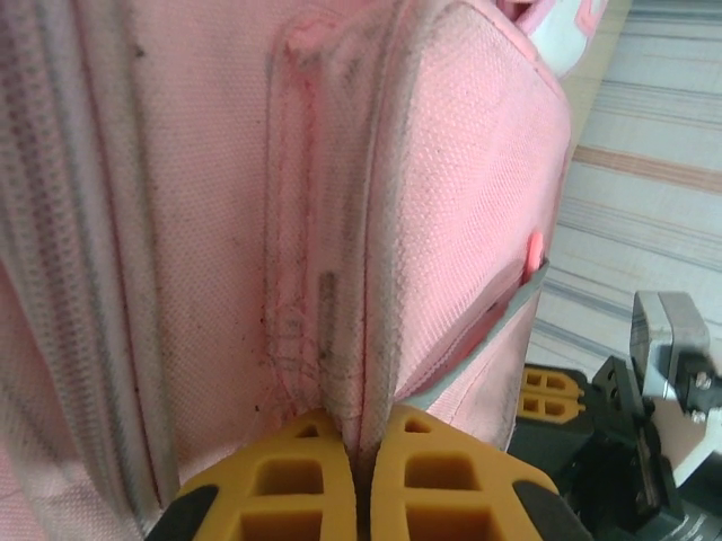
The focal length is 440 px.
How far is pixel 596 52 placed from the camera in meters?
0.568

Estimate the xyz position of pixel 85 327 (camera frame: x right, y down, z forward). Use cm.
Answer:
(-4.1, 0.9, 6.6)

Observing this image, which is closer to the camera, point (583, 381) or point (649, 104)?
point (583, 381)

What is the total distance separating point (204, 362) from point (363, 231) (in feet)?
0.130

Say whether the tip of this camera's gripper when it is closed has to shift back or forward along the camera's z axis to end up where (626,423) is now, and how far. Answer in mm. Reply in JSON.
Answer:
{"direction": "forward", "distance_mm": 127}

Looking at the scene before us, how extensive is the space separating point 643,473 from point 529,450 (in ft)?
0.167

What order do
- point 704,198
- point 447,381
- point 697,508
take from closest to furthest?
point 447,381 → point 697,508 → point 704,198

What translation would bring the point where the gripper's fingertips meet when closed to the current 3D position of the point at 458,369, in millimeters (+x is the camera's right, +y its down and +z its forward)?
(25, -9, 16)

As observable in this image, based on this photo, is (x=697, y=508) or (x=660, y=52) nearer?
(x=697, y=508)

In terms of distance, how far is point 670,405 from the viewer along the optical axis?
20.6 cm

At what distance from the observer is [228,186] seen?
0.252 ft

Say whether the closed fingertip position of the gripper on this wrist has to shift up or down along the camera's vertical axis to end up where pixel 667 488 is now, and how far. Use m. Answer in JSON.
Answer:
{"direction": "down", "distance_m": 0.066}

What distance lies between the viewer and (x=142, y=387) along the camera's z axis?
74 mm

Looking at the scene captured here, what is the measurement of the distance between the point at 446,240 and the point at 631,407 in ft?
0.690

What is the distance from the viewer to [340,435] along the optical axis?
77 mm

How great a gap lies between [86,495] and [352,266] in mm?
64

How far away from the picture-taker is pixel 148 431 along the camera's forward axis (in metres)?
0.077

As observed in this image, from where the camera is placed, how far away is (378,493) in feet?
0.201

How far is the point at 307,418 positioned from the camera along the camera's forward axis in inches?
3.31

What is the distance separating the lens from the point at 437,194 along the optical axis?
0.255 feet

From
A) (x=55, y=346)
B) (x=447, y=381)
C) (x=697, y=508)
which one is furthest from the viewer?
(x=697, y=508)

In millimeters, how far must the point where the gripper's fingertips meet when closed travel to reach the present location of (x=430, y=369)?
20

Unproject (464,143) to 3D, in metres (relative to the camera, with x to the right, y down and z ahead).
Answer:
(0.020, -0.023, 0.082)

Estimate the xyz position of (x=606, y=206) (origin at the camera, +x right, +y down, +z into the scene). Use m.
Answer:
(0.410, -0.100, 0.715)

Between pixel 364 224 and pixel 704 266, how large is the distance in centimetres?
77.6

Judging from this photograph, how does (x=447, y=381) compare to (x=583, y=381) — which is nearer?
(x=447, y=381)
